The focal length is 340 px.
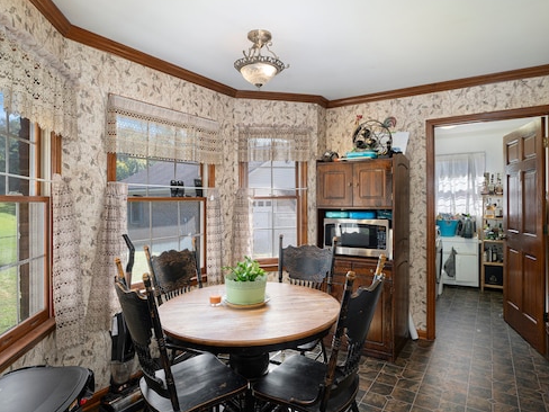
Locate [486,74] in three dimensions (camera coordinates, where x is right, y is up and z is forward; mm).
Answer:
(2048, 1264, 3224)

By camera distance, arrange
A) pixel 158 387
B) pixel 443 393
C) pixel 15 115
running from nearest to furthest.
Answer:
1. pixel 158 387
2. pixel 15 115
3. pixel 443 393

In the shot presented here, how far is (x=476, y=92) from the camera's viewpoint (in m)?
3.34

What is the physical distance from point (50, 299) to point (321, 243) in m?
2.45

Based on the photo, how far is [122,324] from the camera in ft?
7.90

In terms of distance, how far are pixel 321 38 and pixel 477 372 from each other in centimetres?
301

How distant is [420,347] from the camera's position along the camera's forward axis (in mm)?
3420

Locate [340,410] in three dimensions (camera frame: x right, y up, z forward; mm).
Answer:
(323, -993, 1678)

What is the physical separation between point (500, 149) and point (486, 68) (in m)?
3.02

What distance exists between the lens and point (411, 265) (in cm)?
368

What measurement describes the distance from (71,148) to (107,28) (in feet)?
2.87

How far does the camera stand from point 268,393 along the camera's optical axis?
71.3 inches

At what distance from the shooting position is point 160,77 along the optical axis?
10.0 ft

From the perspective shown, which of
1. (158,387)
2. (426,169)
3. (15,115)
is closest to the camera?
(158,387)

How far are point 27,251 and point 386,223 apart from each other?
9.19 ft

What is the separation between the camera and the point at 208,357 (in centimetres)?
219

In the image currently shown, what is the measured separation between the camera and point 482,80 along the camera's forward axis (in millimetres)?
3258

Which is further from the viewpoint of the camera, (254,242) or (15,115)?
(254,242)

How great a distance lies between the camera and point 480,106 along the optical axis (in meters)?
3.32

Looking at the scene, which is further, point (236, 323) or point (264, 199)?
point (264, 199)

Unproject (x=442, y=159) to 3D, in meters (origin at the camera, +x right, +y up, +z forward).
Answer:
(2.97, 0.82, 5.94)

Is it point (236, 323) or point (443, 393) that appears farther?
point (443, 393)

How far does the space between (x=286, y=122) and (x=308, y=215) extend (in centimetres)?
109
